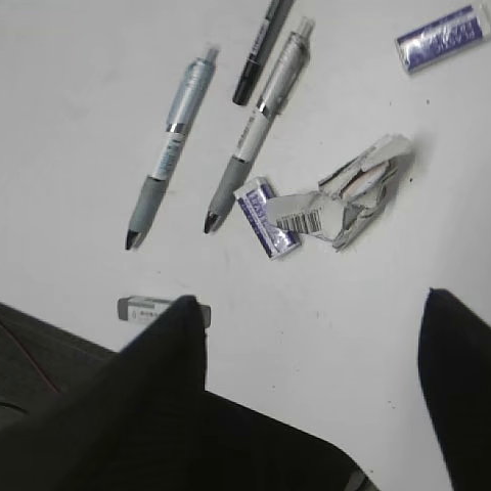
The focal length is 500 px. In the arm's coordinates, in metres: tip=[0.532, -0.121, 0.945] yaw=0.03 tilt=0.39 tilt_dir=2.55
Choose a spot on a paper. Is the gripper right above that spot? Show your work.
Paper: pixel (361, 189)
Going straight down, the gripper lands at: (405, 212)
Offset right in the picture ≈ -0.024 m
Offset up in the picture ≈ 0.014 m
Picture right, in the arm's axes = (cos(yaw), sin(yaw)) = (cos(0.03), sin(0.03)) = (1.000, 0.030)
Picture up, in the arm's axes = (-sin(yaw), cos(yaw)) = (-0.030, 1.000)
Move = offset right × picture right + offset up × picture up = -0.024 × (1.000, 0.030) + 0.014 × (-0.030, 1.000) = (-0.024, 0.013) m
Goal = tip + move = (0.532, -0.121) + (-0.024, 0.013) = (0.508, -0.108) m
Length of the move = √((-0.024)² + 0.013²) = 0.027 m
Lined up (within 0.02 m)? 0.027 ≥ 0.02, so no
